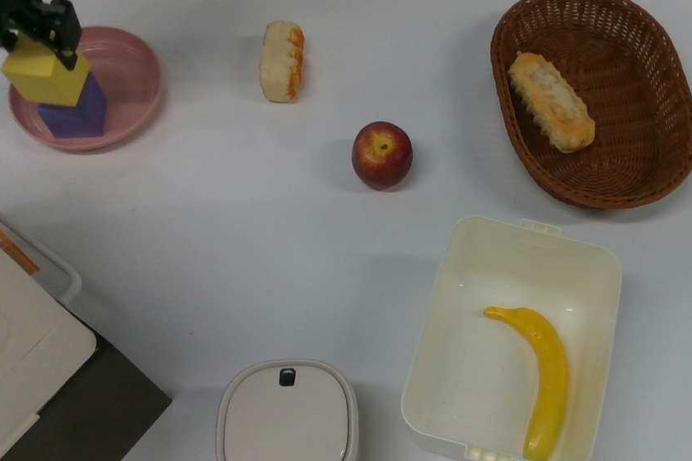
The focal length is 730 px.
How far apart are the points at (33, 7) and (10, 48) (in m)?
0.106
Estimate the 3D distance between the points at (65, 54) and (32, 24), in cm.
6.2
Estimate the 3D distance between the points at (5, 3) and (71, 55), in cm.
11.5
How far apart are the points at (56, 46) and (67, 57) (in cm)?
3.1
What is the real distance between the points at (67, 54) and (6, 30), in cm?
7.0
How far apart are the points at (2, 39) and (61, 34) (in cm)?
8.6
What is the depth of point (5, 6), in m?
0.742
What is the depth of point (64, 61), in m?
0.855
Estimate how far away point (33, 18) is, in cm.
78.1
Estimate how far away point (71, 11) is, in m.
0.793
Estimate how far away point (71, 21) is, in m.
0.801
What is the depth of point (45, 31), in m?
0.809
